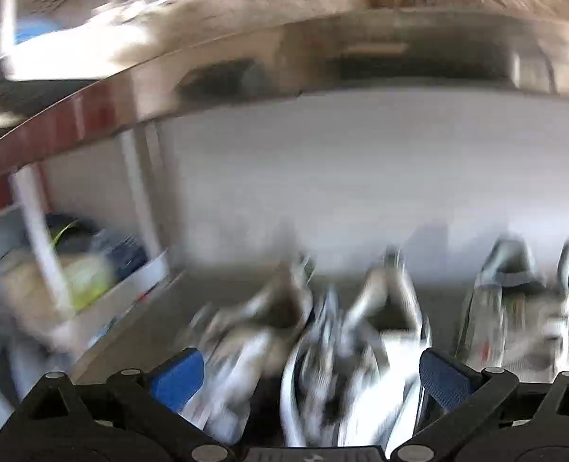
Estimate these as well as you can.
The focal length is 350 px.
The estimated depth of pixel (x=78, y=376) from the camera is 318 mm.
The distance between the lens and pixel (x=427, y=216) is 373 mm.
Of pixel (x=554, y=227) and pixel (x=232, y=240), nearest the camera position is pixel (x=554, y=227).
